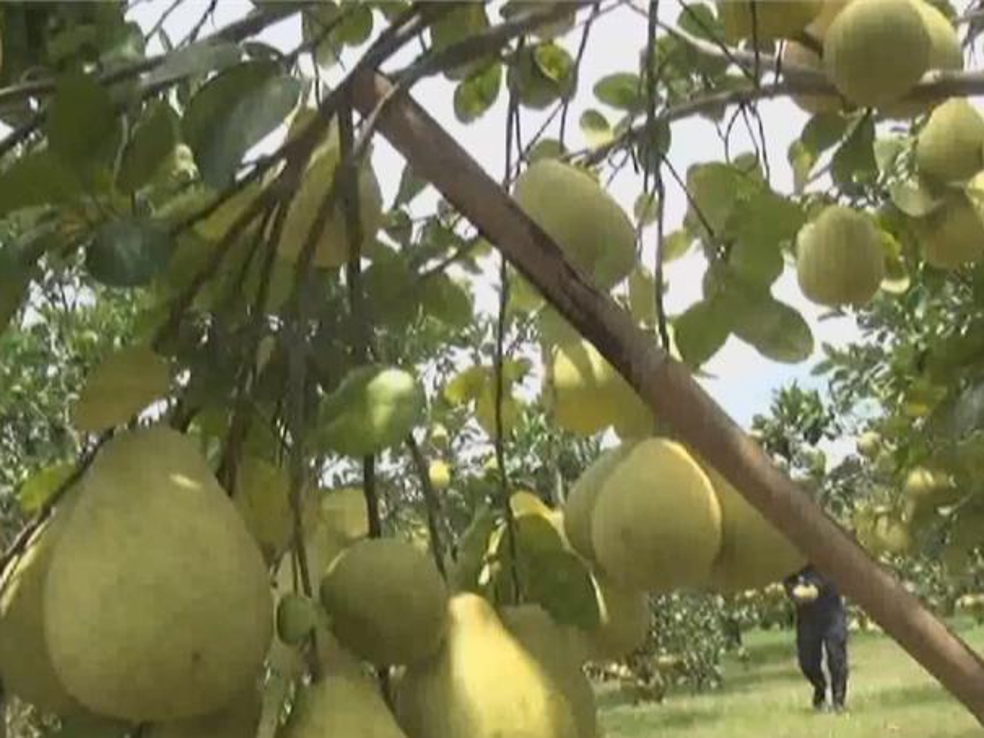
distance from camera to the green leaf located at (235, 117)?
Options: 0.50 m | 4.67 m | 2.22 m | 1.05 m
2.22 m
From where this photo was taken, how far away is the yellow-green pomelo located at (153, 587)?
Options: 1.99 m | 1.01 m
1.99 m
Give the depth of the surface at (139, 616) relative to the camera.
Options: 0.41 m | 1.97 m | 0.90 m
1.97 m
